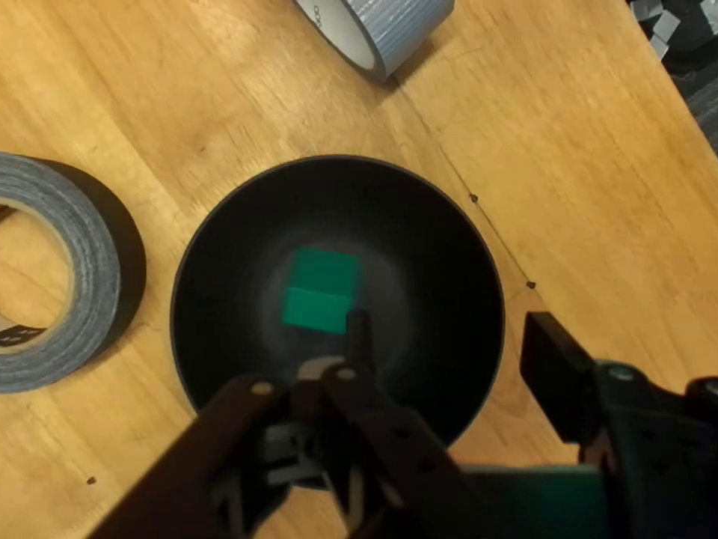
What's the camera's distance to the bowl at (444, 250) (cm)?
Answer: Approximately 30.3 cm.
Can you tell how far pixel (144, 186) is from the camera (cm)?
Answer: Approximately 33.3 cm.
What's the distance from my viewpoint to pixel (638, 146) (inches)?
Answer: Approximately 13.9 in.
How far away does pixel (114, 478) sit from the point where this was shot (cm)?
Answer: Approximately 35.3 cm.
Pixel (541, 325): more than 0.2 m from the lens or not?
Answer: Nope.
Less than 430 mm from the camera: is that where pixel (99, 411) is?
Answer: Yep.
